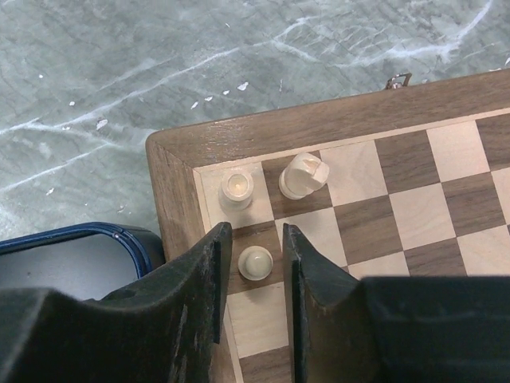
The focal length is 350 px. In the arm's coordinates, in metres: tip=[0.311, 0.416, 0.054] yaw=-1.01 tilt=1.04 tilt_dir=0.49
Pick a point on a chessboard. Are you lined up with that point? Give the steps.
Chessboard: pixel (459, 193)
Where the gripper would land if lowered straight down: (253, 234)
Gap right in the image ≈ 0.110 m
Gap up in the image ≈ 0.022 m
Image right, in the arm's axes = (cos(yaw), sin(yaw)) = (cos(-1.01), sin(-1.01)) = (0.532, -0.847)
Image up, in the arm's axes = (-sin(yaw), cos(yaw)) = (0.847, 0.532)
Move = gap right × image right + gap up × image up = 0.110 × (0.532, -0.847) + 0.022 × (0.847, 0.532) = (0.077, -0.081) m
Target = tip + move = (0.311, 0.416) + (0.077, -0.081) = (0.388, 0.335) m
Distance to move = √(0.077² + (-0.081)²) = 0.112 m
Lined up (within 0.02 m)? 0.112 ≥ 0.02, so no
